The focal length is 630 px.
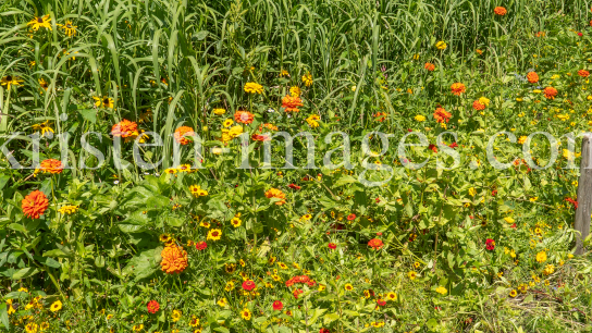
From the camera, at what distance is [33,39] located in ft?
8.80

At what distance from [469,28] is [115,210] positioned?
3.15 m

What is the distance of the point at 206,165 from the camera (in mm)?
2266

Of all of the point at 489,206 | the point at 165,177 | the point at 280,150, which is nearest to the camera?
the point at 165,177

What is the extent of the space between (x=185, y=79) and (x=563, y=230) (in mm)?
1830

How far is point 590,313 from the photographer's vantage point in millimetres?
2576

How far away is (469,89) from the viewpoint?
154 inches

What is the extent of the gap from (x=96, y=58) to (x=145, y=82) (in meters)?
0.24

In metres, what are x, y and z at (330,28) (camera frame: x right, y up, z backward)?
(0.20, 0.80, -3.63)

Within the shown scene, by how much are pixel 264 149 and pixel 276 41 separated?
1.03 m

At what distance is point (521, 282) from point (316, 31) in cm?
178

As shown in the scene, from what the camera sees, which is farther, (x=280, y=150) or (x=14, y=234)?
(x=280, y=150)

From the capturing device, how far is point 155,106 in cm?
281

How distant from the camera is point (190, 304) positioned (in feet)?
7.38

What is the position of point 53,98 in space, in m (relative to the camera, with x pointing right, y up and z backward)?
(-0.96, 0.27, -2.53)

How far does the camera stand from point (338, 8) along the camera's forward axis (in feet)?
12.0

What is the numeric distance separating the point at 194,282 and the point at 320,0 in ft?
6.75

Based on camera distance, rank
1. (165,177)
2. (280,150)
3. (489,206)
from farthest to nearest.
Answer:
(280,150) → (489,206) → (165,177)

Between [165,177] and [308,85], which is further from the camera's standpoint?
[308,85]

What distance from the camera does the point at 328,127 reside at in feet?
8.64

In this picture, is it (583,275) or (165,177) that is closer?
(165,177)

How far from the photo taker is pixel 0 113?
7.66 ft

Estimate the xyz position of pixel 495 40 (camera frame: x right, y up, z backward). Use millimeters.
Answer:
(1371, 863, -4300)
